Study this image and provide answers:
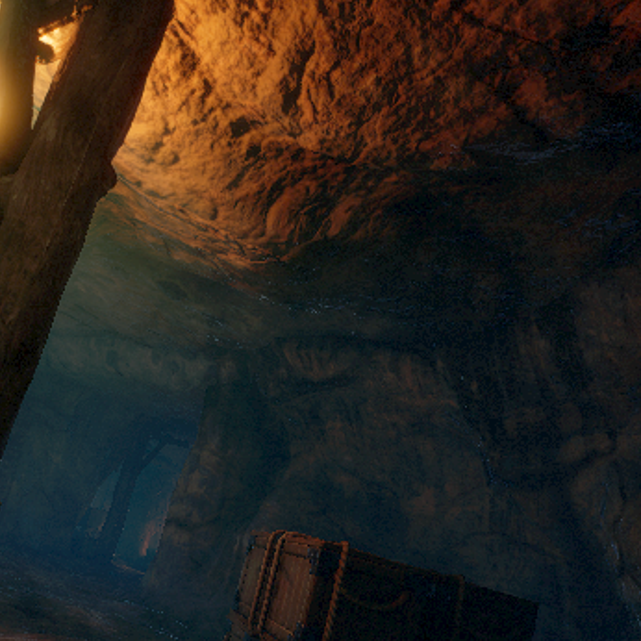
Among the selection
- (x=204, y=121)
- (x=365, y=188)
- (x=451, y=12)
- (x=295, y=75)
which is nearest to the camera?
(x=451, y=12)

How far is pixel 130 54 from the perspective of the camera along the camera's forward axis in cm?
295

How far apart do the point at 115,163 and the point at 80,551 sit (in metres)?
14.1

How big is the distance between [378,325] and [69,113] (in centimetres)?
665

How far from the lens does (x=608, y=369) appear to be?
7.11 meters

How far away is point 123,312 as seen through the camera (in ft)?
37.1

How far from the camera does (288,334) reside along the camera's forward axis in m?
10.2

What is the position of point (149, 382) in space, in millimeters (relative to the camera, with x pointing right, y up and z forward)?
(-3968, -1455, 13150)

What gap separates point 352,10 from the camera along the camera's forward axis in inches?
156

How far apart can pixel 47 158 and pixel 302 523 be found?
884 cm

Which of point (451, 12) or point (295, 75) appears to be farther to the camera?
point (295, 75)

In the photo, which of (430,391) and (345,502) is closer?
(430,391)

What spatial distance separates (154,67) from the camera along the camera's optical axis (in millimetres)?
4487

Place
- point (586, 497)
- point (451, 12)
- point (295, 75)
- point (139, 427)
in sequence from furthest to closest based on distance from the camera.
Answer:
point (139, 427)
point (586, 497)
point (295, 75)
point (451, 12)

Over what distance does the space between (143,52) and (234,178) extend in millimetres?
2554

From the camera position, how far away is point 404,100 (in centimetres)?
455

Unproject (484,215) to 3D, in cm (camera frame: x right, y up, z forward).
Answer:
(154, 96, 626)

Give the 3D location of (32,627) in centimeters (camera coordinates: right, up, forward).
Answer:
(-341, -362, 620)

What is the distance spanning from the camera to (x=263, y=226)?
5.93 m

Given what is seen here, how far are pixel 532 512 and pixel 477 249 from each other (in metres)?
3.67

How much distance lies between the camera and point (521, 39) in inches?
157

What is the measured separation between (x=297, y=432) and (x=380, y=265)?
5087 millimetres

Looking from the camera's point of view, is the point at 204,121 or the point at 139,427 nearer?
the point at 204,121
